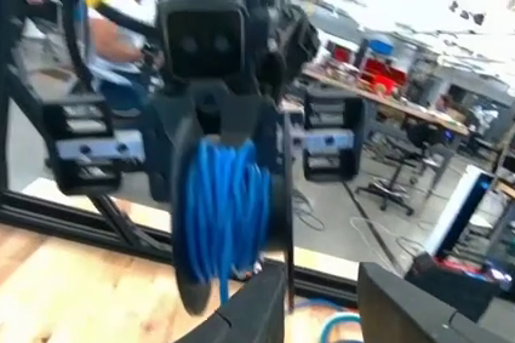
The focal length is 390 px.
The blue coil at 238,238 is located 5.3 cm from the end effector's fingertips.
